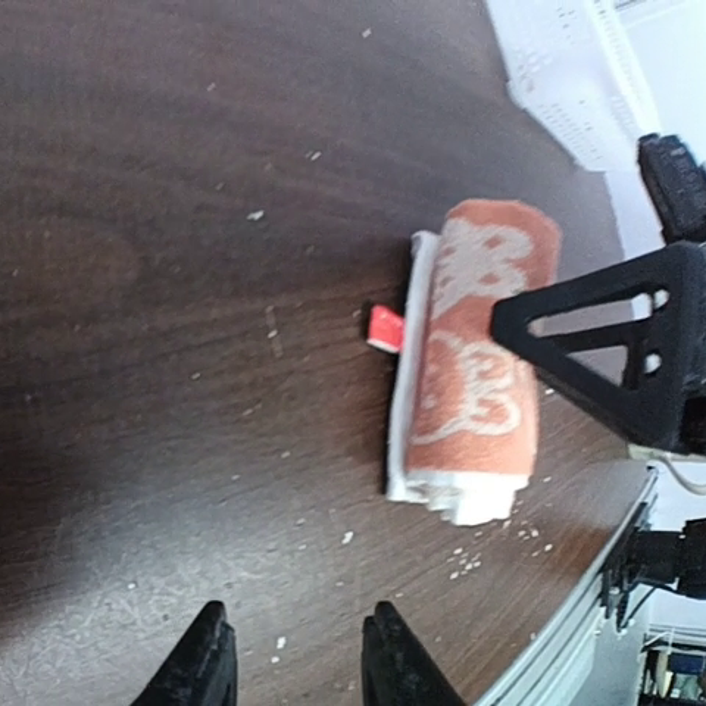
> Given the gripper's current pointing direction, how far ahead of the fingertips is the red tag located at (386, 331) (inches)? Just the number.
5.3
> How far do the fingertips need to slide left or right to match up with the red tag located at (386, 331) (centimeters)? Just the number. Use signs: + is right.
+3.6
